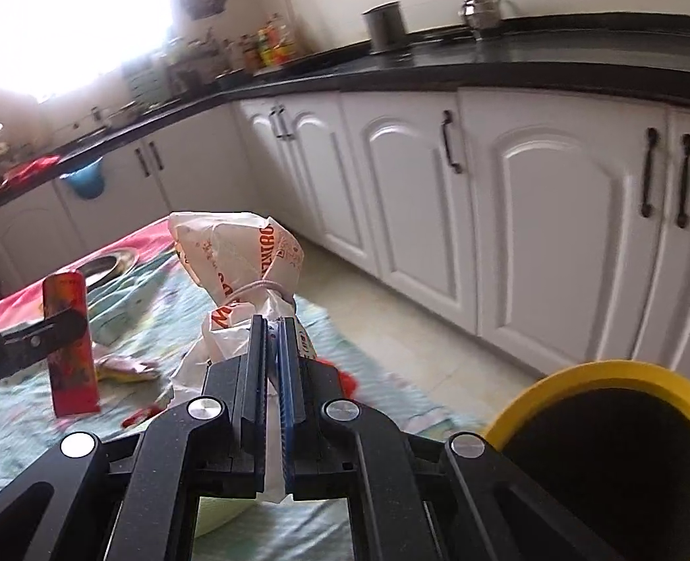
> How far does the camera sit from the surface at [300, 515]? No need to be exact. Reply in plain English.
Roughly 25 cm.
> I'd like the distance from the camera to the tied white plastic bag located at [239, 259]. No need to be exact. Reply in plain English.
19 cm, roughly.
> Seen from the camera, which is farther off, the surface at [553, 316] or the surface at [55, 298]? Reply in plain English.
I think the surface at [553, 316].
